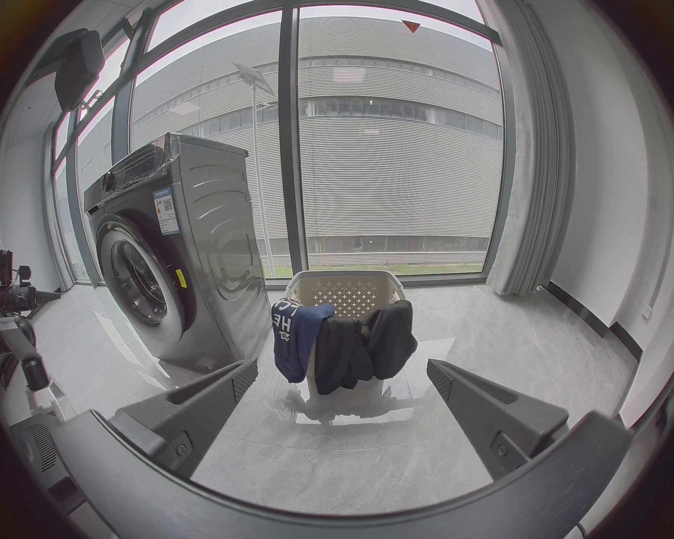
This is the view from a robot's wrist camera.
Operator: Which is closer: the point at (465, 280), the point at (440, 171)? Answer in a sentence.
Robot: The point at (440, 171) is closer.
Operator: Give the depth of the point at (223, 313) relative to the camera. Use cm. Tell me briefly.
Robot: Somewhere near 50.2 centimetres.
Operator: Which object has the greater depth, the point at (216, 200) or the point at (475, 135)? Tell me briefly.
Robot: Farther: the point at (475, 135)
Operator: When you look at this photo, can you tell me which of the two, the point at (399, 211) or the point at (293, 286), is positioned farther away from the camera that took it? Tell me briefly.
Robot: The point at (399, 211).
